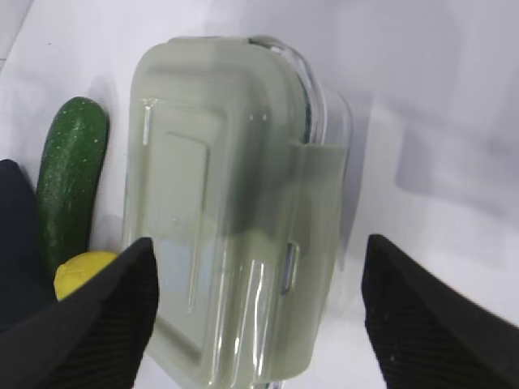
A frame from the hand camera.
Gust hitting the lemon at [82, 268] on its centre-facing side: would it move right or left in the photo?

left

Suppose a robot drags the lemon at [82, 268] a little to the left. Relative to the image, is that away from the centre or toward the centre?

away from the centre

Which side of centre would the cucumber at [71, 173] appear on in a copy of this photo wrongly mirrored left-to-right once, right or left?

right

